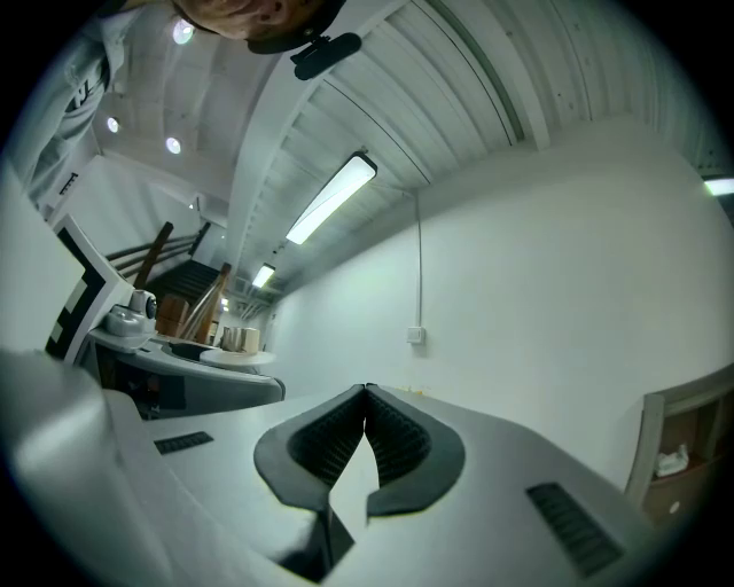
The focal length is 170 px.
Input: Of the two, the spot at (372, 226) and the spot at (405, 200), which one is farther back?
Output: the spot at (372, 226)
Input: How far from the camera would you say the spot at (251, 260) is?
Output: approximately 2.92 metres
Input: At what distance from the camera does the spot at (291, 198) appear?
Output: approximately 1.62 metres
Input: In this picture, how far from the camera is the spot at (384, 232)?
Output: approximately 1.54 metres
